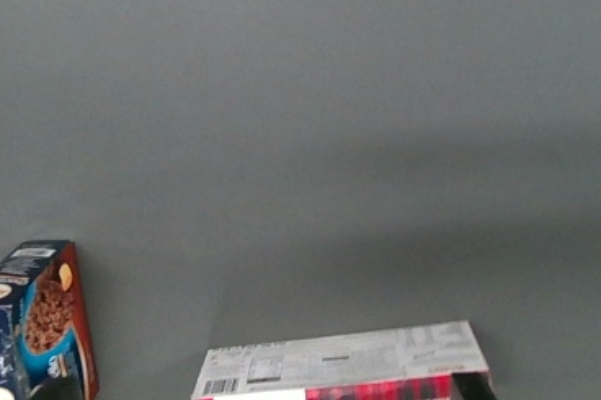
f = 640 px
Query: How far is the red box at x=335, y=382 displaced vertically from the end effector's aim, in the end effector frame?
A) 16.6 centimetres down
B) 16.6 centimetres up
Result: A
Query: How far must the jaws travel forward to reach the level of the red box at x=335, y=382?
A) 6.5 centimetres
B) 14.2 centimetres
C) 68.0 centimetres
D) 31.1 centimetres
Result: D
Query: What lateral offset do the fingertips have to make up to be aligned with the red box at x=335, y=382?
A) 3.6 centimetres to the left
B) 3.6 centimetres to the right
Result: B
